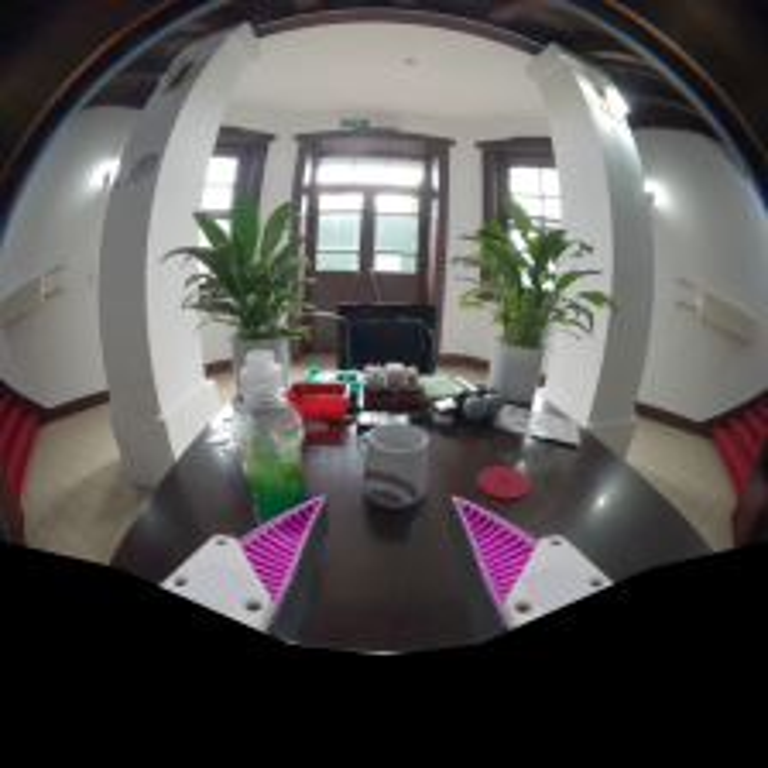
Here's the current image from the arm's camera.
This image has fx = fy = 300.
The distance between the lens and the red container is 0.622 metres.
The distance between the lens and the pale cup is 0.376 metres.
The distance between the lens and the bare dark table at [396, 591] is 0.262 metres.
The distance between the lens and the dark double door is 3.605 metres.
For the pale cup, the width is 0.083 metres.
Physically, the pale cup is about 0.120 metres in length.
